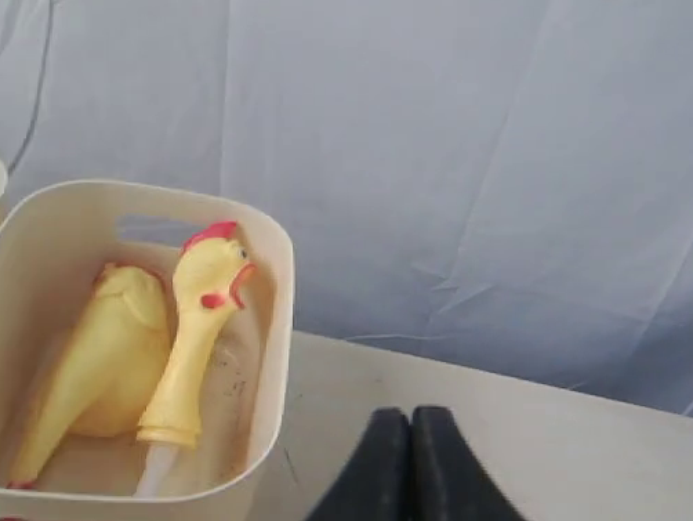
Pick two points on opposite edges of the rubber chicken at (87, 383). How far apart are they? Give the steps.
Physical size ~ 6.2 cm
Endpoints: (54, 366), (141, 412)
Size in pixels = sqrt((141 - 54)**2 + (412 - 366)**2) = 98 px
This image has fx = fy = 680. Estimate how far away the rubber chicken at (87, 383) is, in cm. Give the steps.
Depth = focal length * physical size / size in pixels = 680 * 6.2 / 98 = 43.0 cm
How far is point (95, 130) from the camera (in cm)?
67.2
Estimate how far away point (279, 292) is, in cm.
48.2
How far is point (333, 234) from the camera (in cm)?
71.8
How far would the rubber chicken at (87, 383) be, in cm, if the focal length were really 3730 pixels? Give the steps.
Depth = focal length * physical size / size in pixels = 3730 * 6.2 / 98 = 236.0 cm
